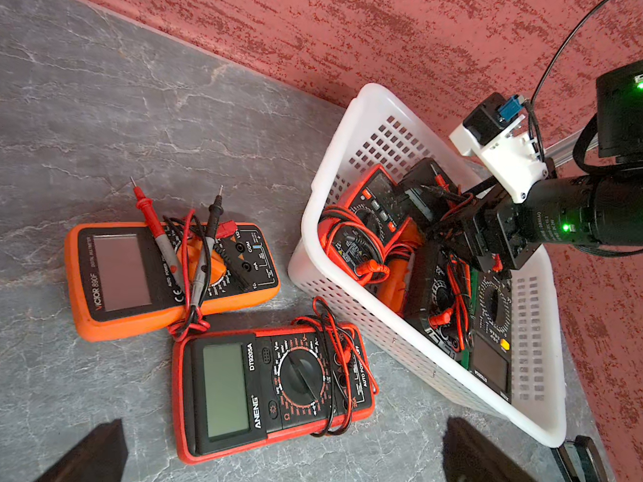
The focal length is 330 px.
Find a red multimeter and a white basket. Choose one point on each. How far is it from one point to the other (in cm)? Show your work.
Red multimeter: at (257, 383), depth ≈ 27.3 cm
White basket: at (380, 134), depth ≈ 42.4 cm
Gap in the image plane ≈ 28.3 cm
Depth gap = 42.4 - 27.3 = 15.1 cm
Distance = √(gap in the image plane² + depth gap²) = √(28.3² + 15.1²) = 32.1 cm
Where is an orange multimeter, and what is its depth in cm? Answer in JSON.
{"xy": [126, 295], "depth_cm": 23.4}
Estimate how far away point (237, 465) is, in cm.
27.6
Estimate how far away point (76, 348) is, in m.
0.249
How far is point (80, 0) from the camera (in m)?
0.360
